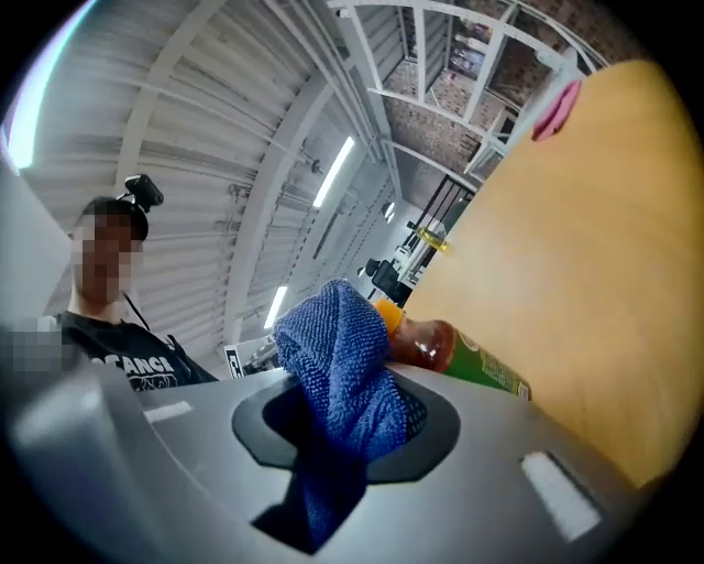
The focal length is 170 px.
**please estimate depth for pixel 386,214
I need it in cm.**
456.2 cm

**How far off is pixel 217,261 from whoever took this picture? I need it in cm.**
211.4 cm

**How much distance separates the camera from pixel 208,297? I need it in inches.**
91.0 in

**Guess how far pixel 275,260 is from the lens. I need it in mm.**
3363 mm

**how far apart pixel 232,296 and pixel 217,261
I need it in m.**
0.748 m

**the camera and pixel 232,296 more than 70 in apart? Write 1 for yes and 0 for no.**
1

